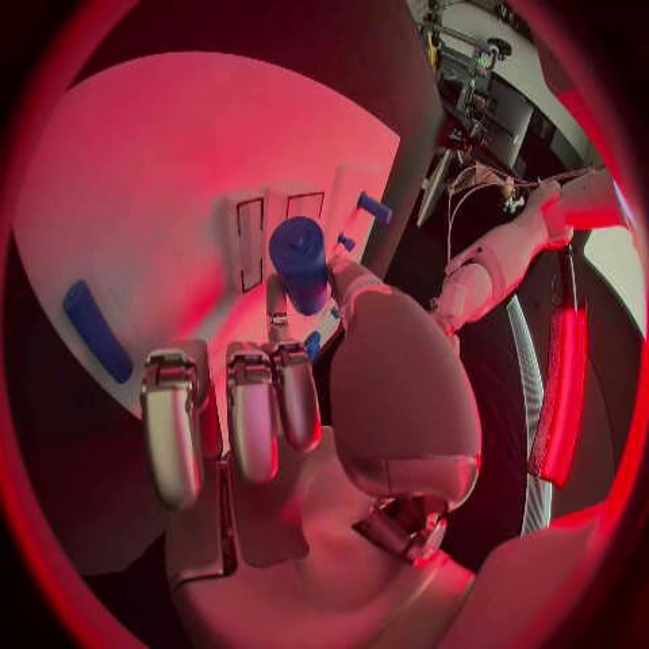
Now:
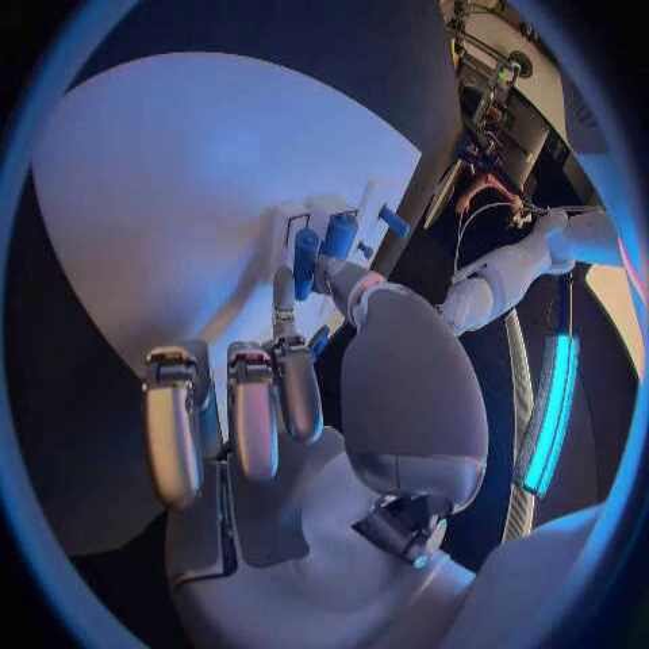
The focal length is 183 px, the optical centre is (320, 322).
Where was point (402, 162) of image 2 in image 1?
[379, 148]
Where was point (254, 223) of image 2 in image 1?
[203, 217]
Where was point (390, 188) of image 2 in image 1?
[367, 174]
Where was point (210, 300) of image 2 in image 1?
[165, 306]
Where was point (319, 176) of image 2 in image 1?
[275, 160]
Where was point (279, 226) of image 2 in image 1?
[231, 217]
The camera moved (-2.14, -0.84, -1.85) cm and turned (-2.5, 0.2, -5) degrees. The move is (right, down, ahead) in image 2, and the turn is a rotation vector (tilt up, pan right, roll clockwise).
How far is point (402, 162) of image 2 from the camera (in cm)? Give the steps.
Same point in image 1: (379, 148)
Lens distortion: too large to triangulate
Depth ≈ 19.2 cm
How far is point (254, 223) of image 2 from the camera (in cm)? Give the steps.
Same point in image 1: (203, 217)
Lens distortion: too large to triangulate
Depth ≈ 9.9 cm
